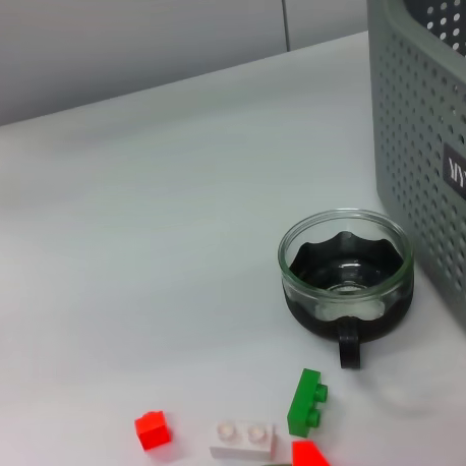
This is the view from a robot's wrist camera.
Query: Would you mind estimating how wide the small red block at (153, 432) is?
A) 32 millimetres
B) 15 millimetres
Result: B
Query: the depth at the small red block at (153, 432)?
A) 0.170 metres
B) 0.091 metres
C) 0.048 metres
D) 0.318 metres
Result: D
